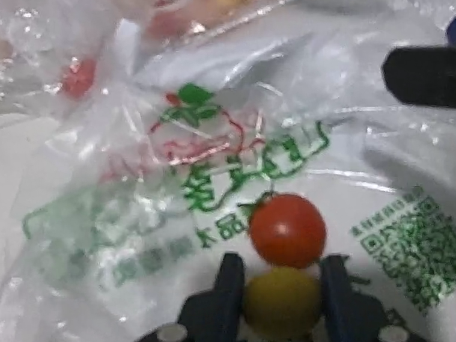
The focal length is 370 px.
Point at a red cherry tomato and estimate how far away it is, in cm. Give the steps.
Location: (286, 226)
Edges: (249, 225), (326, 235)
Size in the image = √((326 - 249)² + (235 - 225)²) = 78 px
Actual size ≈ 2.9 cm
Distance = focal length · actual size / size in the image = 370 · 2.9 / 78 = 13.8 cm
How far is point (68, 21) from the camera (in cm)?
18.7
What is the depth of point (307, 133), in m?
0.186
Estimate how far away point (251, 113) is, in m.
0.166
